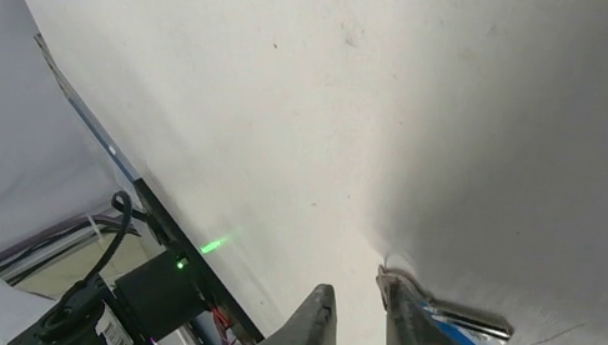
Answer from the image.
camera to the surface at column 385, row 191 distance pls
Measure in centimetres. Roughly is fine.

The camera is 13 cm from the surface at column 385, row 191.

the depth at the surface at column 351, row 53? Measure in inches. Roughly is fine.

5 in, roughly.

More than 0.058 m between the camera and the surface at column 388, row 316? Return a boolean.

True

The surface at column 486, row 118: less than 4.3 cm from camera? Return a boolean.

False

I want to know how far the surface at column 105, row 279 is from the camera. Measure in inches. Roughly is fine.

The depth is 19 in.

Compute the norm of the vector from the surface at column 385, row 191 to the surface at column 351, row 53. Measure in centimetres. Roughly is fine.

About 4 cm apart.

